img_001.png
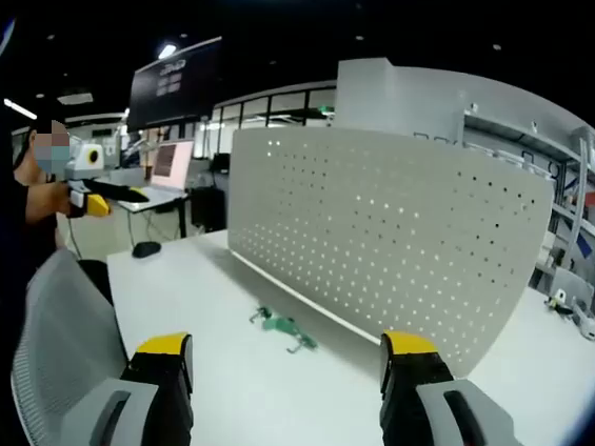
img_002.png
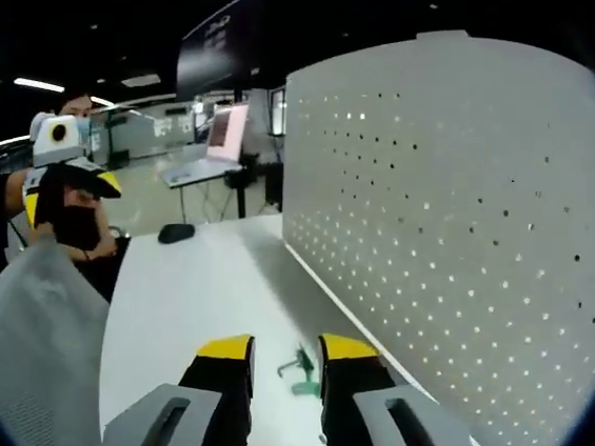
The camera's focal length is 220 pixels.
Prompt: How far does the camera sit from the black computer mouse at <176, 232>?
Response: 0.49 metres

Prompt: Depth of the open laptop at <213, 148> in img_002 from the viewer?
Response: 0.88 metres

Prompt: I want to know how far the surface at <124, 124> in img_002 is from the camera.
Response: 3.77 metres

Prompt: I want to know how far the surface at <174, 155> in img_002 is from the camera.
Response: 4.40 metres

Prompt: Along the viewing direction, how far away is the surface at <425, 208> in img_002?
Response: 0.19 metres

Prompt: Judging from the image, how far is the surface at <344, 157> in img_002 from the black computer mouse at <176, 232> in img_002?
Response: 0.43 metres

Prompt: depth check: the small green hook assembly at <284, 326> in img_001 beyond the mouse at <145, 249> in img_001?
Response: no

